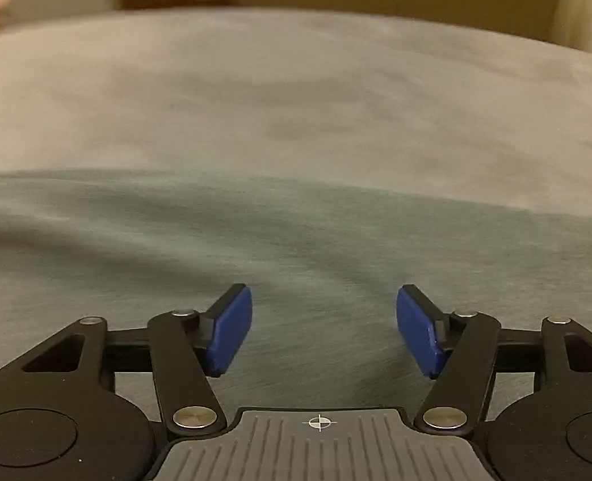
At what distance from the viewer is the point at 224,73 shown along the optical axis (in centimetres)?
36.3

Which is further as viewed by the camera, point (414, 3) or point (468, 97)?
point (414, 3)

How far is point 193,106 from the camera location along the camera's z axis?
1.067 feet

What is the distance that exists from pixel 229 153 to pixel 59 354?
21.8 cm

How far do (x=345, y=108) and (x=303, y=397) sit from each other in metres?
0.243

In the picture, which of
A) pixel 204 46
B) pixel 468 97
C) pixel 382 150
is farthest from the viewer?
pixel 204 46

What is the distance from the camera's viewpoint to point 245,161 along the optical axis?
277 millimetres

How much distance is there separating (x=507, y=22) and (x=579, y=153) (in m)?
1.220

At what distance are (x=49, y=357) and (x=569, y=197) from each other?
30.8cm

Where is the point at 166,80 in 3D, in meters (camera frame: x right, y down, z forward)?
(-0.122, -0.145, 0.359)

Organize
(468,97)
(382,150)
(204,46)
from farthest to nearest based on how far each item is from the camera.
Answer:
(204,46) → (468,97) → (382,150)

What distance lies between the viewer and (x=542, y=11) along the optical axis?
1.122 m

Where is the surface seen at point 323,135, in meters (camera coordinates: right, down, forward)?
(0.020, -0.075, 0.297)

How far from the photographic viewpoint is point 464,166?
0.909 feet

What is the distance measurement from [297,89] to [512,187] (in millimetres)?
192

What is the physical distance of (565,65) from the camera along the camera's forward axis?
0.417 meters

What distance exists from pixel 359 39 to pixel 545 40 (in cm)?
122.4

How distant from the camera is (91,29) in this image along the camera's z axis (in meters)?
0.477

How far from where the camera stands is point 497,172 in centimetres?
27.4

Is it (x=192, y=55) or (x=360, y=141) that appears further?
(x=192, y=55)

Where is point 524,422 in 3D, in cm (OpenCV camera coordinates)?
(3.5, 3.0, 5.6)

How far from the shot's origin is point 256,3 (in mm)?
1280

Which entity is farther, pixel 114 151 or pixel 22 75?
pixel 22 75
